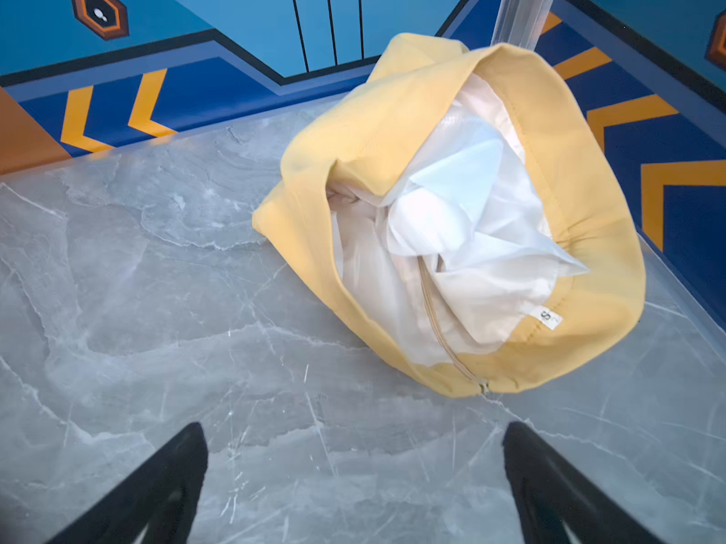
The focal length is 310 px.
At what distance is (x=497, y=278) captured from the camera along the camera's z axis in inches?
7.44

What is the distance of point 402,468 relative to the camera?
196 millimetres

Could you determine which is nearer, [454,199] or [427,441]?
[454,199]

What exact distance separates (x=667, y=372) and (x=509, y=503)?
0.138 metres

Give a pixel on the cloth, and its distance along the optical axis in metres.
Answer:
(353,155), 0.215 metres

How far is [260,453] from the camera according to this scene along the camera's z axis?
7.98 inches

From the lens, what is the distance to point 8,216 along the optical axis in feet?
1.029

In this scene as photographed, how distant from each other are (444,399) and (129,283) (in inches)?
11.00

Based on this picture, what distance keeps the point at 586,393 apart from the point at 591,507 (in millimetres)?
181

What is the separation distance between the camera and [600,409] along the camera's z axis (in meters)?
0.206

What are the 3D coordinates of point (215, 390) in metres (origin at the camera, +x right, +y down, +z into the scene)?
(-0.108, 0.080, 0.222)

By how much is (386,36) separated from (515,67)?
233mm

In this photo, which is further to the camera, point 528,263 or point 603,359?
point 603,359

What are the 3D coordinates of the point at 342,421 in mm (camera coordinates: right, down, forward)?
(-15, 95, 209)

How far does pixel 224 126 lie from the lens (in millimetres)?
365

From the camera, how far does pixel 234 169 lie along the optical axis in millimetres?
328

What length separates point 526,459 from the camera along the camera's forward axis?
0.085m

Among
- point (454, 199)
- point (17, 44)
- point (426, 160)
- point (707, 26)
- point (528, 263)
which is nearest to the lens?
point (454, 199)
